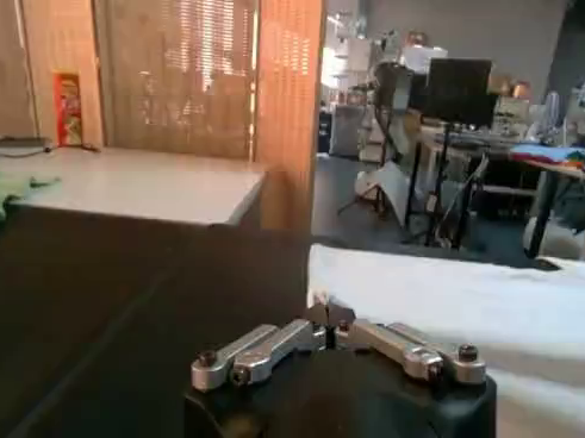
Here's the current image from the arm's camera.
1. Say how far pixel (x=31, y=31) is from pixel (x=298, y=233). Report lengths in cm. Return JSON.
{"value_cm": 138.6}
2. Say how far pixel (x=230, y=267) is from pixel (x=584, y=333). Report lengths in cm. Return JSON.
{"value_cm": 39.8}
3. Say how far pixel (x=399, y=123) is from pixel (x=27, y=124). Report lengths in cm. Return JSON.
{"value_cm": 315.3}
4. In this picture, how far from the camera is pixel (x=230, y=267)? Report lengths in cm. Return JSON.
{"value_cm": 49.5}
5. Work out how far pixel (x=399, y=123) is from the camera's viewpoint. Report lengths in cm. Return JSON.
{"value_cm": 382.8}
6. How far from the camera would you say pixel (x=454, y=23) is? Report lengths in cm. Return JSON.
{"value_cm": 625.4}
